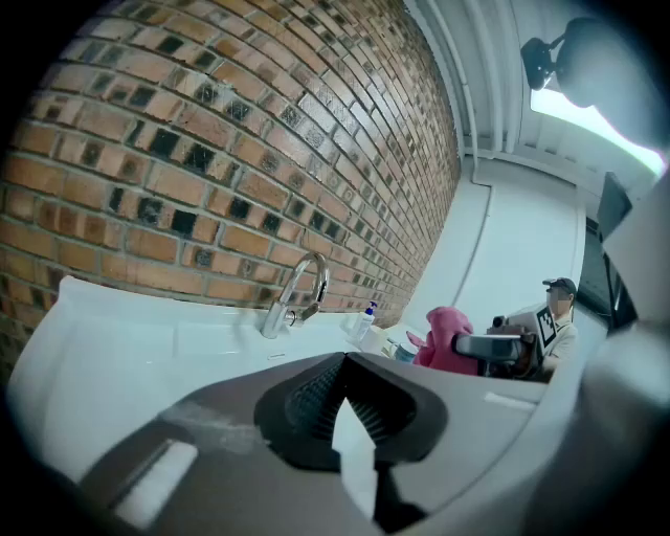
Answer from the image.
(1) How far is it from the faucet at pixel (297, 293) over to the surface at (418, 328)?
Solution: 128.2 centimeters.
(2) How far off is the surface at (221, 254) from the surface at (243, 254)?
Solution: 5.1 centimeters.
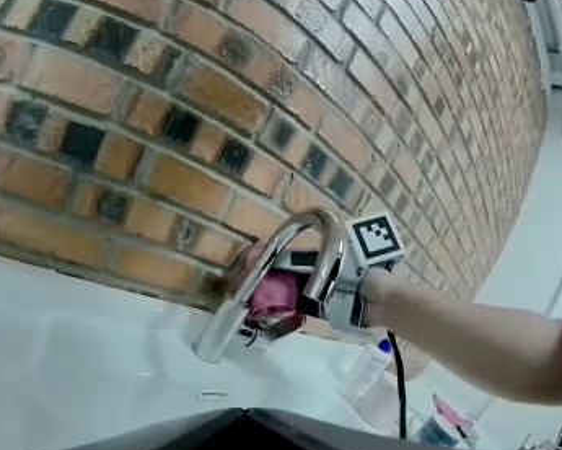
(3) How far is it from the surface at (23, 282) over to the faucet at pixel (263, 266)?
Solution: 31.4 centimeters.
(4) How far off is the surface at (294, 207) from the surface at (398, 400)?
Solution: 40.6 centimeters.
